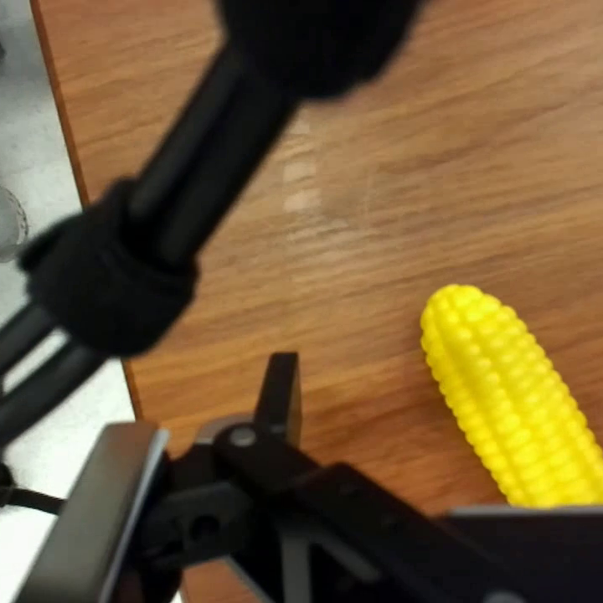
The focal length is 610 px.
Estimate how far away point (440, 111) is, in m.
0.196
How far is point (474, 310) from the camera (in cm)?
16.3
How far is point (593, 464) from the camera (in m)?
0.157
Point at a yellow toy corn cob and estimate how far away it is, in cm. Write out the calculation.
Position in the image: (517, 402)
Edge pixels: (465, 439), (561, 379)
Apparent span = √((561 − 465)² + (439 − 379)²) = 113 px
True span ≈ 3.0 cm
Distance = focal length × true span ÷ apparent span = 610 × 3.0 ÷ 113 = 16.2 cm
